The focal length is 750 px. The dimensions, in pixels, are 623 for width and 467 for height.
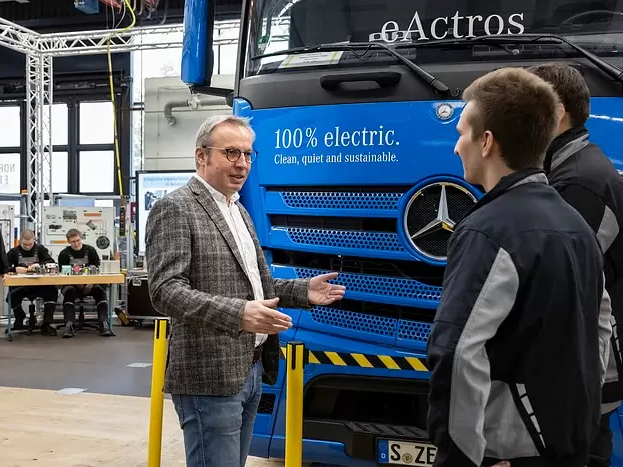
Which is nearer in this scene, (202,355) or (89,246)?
(202,355)

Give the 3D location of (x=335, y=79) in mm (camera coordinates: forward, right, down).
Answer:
(3264, 105, -672)

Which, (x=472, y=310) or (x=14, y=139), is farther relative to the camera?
(x=14, y=139)

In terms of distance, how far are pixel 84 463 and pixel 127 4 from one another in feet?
28.5

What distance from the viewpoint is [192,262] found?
2495 millimetres

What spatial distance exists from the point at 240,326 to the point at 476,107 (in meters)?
1.01

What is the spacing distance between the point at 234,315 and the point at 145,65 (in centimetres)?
1688

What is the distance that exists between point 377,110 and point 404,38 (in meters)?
0.44

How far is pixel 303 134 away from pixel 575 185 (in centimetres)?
138

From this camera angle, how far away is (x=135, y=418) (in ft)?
19.5

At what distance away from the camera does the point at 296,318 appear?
11.2 feet

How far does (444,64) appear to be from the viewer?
322 centimetres

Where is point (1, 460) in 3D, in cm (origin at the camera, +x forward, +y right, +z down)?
(480, -200, 147)

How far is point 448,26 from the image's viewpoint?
3382 mm

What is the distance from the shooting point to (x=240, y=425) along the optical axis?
256cm

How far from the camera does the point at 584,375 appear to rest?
1.63 metres

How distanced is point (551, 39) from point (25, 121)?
18.3m

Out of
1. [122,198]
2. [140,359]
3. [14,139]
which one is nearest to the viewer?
[140,359]

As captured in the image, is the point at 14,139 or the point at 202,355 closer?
the point at 202,355

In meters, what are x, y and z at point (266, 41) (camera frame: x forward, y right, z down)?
(3.74, -0.23, -0.96)

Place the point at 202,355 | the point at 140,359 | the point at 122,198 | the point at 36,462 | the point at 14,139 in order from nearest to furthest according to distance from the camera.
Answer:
the point at 202,355, the point at 36,462, the point at 140,359, the point at 122,198, the point at 14,139

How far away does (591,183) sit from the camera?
2.27m

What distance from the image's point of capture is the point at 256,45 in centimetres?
377
